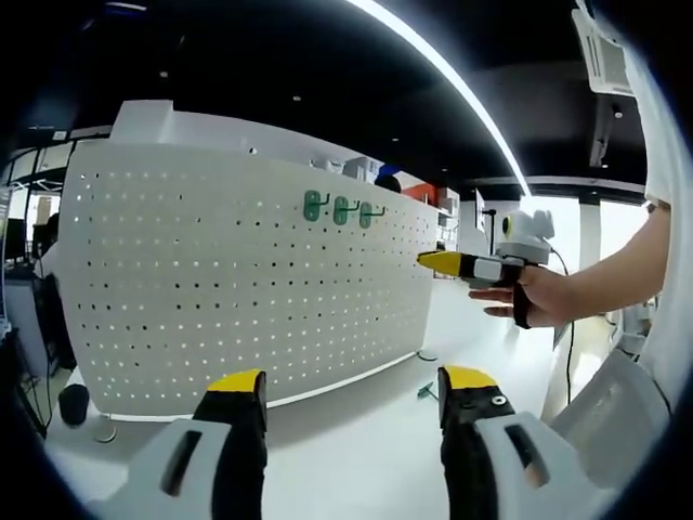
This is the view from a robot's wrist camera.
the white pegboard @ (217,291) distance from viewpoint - 25 cm
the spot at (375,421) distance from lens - 29 cm
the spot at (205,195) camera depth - 22 cm
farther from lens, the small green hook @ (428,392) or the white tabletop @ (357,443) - the small green hook
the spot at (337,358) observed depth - 38 cm
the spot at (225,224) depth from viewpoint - 25 cm
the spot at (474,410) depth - 6 cm
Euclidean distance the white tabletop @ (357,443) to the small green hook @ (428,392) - 19 cm
